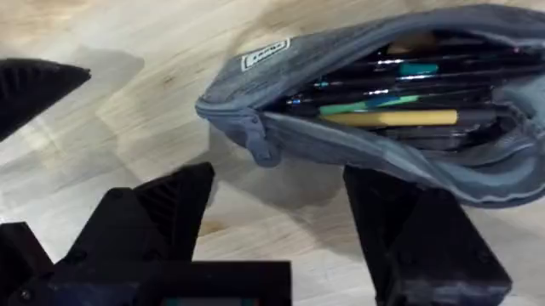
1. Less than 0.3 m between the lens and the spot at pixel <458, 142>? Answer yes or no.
yes
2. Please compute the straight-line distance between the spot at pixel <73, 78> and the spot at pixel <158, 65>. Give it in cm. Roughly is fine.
The distance is about 8 cm.
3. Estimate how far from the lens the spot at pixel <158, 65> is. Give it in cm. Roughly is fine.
Somewhere near 27 cm.
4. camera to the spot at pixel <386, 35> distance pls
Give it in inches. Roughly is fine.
About 6 in from the camera.
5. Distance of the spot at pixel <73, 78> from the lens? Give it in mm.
Its depth is about 204 mm.
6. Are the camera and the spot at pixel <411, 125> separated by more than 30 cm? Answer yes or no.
no
